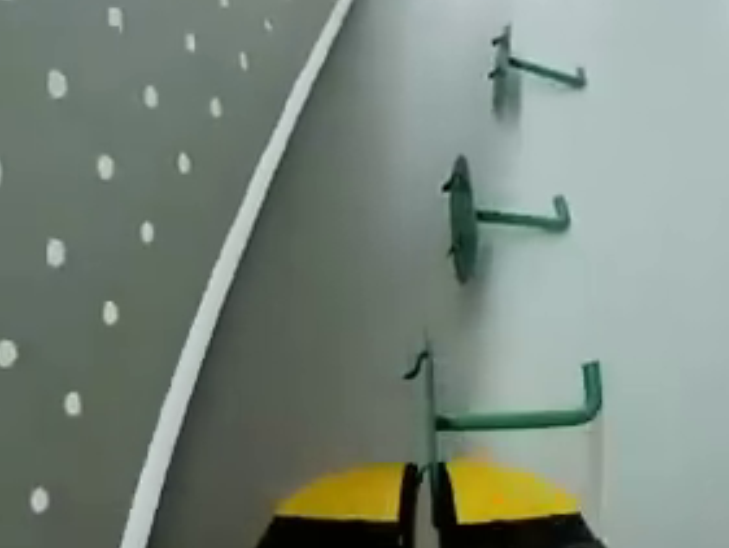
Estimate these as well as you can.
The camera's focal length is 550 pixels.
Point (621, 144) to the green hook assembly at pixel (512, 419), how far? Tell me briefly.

4.9 inches or so.

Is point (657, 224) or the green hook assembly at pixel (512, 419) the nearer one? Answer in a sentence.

The green hook assembly at pixel (512, 419) is closest.

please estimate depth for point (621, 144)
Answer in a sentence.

It's 8.0 inches away.

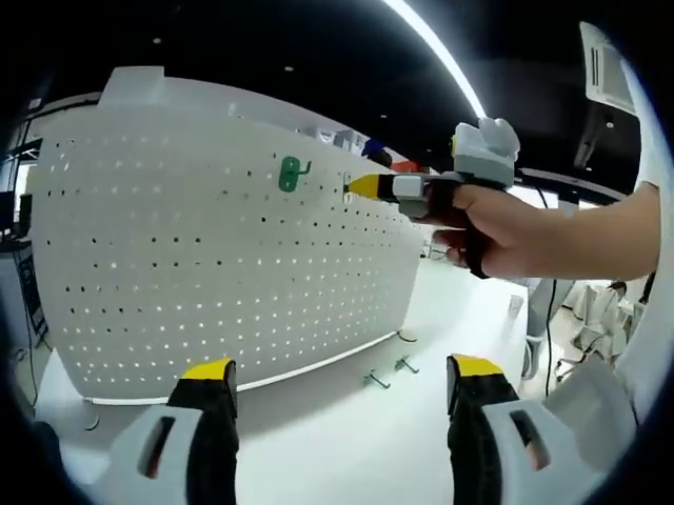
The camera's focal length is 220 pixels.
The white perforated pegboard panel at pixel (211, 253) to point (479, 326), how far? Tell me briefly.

30.1 inches or so.

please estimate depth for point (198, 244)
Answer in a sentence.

It's 8.1 inches away.

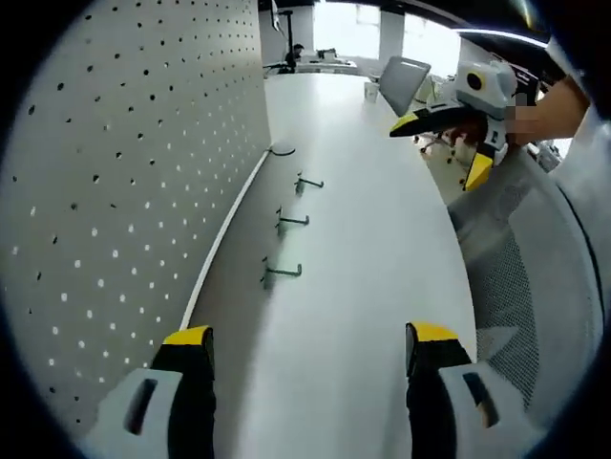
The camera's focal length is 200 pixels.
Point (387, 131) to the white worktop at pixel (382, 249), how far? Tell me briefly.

16.0 inches or so.

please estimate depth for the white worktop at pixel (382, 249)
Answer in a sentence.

It's 9.9 inches away.

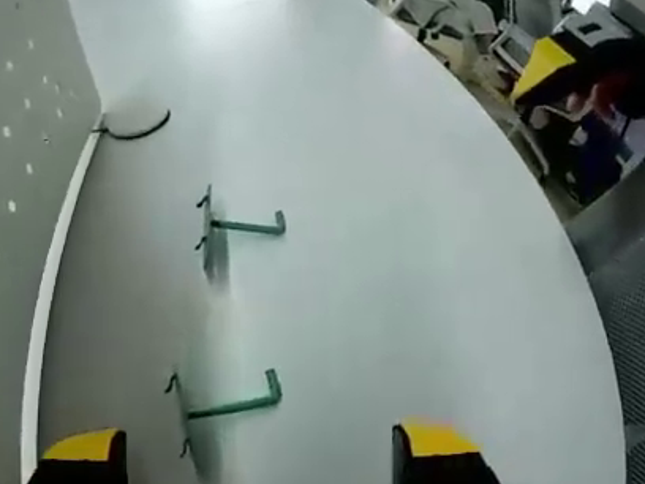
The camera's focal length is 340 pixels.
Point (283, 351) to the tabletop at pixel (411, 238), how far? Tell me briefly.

3.8 inches or so.

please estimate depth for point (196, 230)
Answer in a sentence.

It's 6.6 inches away.

